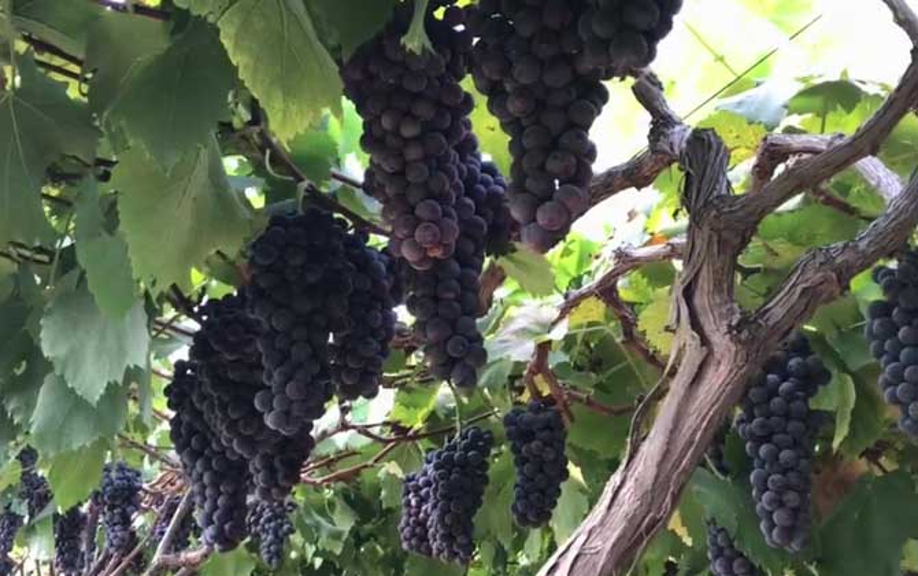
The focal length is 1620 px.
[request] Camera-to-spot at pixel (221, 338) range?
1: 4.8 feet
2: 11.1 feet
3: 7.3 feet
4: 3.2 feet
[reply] 1
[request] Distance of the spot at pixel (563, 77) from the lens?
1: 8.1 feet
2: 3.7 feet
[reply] 2
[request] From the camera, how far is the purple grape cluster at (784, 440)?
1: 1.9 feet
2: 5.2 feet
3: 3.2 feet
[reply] 2
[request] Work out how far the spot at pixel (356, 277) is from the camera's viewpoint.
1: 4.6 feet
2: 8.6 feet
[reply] 1
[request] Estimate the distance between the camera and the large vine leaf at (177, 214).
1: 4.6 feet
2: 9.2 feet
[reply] 1
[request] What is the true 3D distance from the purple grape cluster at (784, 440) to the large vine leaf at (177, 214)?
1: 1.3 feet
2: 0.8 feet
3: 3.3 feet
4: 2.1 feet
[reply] 4
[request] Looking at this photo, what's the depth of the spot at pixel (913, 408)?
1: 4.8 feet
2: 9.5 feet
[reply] 1
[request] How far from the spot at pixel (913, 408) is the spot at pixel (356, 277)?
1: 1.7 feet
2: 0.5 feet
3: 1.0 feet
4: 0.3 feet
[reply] 1
